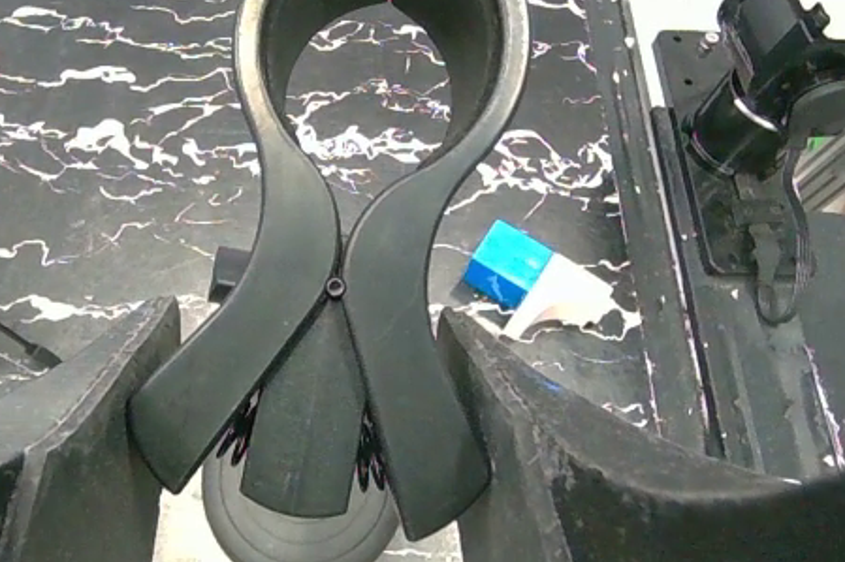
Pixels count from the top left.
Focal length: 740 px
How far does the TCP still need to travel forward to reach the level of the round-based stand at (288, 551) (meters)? 0.04 m
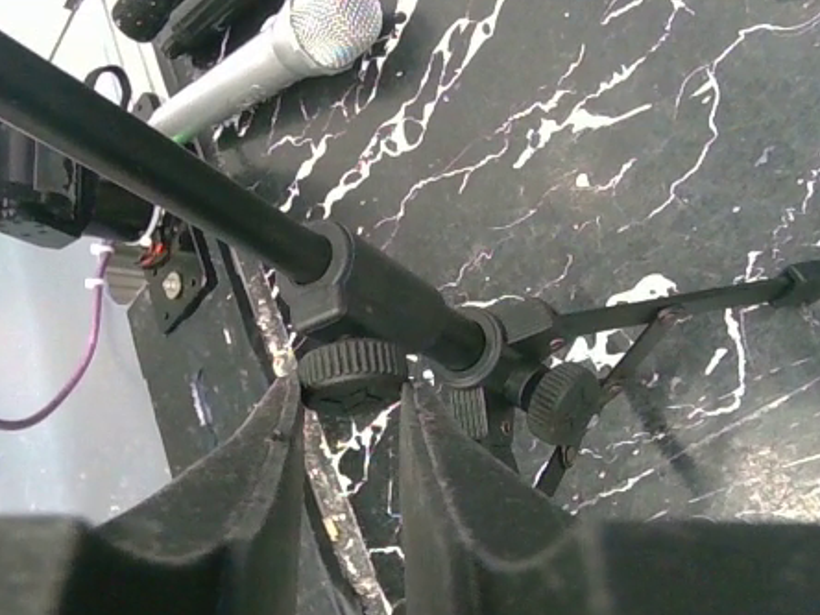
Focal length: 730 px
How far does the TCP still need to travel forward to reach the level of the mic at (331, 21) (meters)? 0.27 m
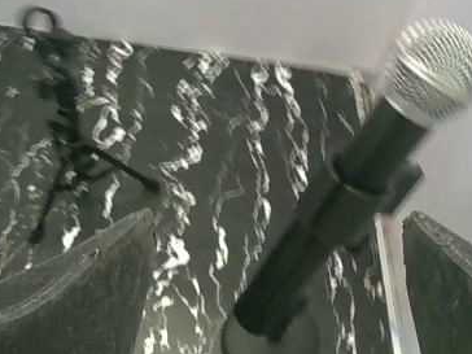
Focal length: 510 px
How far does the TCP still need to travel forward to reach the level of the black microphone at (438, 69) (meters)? 0.11 m
